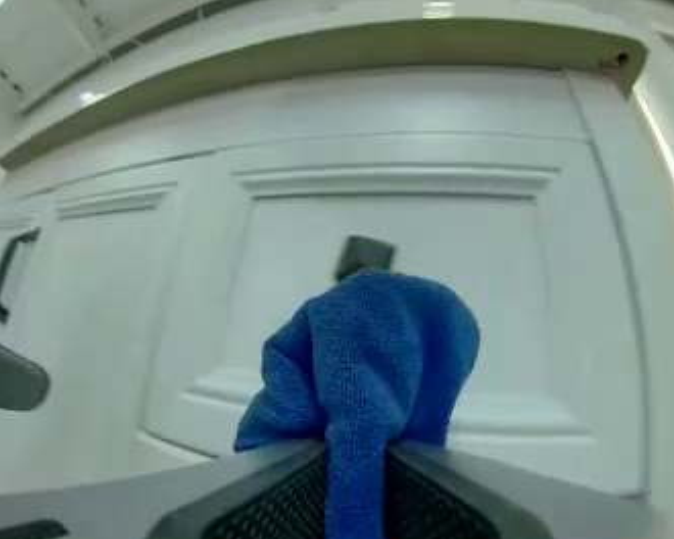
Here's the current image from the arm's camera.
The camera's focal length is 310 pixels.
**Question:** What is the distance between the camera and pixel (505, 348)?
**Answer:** I'd say 14.4 cm.

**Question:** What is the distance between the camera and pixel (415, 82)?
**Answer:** I'd say 23.6 cm.

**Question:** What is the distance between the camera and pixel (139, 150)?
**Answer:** I'd say 30.0 cm.

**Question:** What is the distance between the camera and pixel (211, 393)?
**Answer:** I'd say 16.9 cm.

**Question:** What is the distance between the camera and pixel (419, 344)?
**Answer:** I'd say 10.7 cm.

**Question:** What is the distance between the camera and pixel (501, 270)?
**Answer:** I'd say 16.0 cm.

